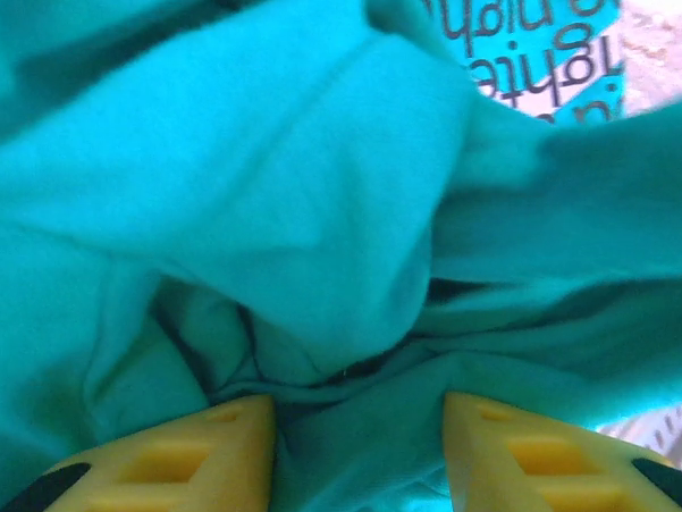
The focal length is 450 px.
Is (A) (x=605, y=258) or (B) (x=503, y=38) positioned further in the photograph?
(B) (x=503, y=38)

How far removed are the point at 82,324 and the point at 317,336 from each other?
0.042 m

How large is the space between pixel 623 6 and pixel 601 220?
145 mm

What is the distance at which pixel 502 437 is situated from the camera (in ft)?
0.227

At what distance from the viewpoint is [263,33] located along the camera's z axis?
0.063 meters

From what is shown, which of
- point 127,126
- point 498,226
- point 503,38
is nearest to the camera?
point 127,126

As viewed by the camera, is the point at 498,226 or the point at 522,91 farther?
the point at 522,91

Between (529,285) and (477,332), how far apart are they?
15mm

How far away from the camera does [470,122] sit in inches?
3.20

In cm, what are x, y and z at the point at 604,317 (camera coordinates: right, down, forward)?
(5.2, 1.2, 8.6)

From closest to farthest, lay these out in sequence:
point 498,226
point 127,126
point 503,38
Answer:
point 127,126
point 498,226
point 503,38

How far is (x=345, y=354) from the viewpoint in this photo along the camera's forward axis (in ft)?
0.269

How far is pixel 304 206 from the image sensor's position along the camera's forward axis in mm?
70

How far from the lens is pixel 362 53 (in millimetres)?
67

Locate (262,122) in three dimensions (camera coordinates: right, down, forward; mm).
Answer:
(-11, -19, 65)

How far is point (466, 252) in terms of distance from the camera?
3.26 inches

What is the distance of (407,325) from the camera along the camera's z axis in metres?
0.081

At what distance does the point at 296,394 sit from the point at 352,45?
0.065m

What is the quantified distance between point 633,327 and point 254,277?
0.073 m

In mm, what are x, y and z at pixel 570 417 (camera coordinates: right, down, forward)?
(44, 31, 84)

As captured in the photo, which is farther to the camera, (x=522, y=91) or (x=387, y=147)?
(x=522, y=91)

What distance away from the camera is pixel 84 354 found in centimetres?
8.1
